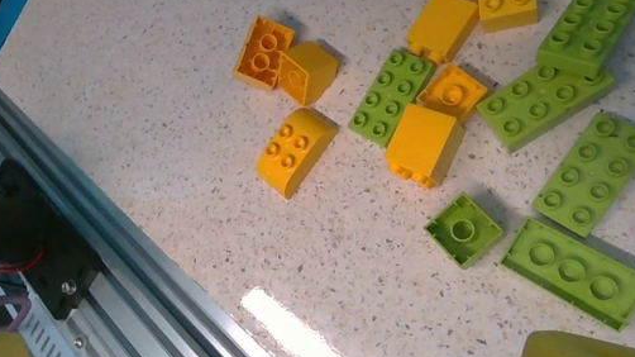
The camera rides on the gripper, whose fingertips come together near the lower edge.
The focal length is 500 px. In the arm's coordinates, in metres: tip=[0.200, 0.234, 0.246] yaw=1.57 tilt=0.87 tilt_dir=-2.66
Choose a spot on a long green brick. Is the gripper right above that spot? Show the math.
Long green brick: pixel (588, 280)
Going straight down, the gripper lands at: (467, 325)
Error right in the picture ≈ 0.064 m
Error up in the picture ≈ 0.022 m
Picture right, in the arm's axes = (cos(yaw), sin(yaw)) = (cos(1.57), sin(1.57)) = (0.001, 1.000)
Picture up, in the arm's axes = (-sin(yaw), cos(yaw)) = (-1.000, 0.001)
Move = error right · picture right + error up · picture up = 0.064 · (0.001, 1.000) + 0.022 · (-1.000, 0.001) = (-0.022, 0.064) m
Goal = tip + move = (0.200, 0.234) + (-0.022, 0.064) = (0.178, 0.298) m
Distance to move = √((-0.022)² + 0.064²) = 0.068 m
Lined up (within 0.02 m)? 0.068 ≥ 0.02, so no
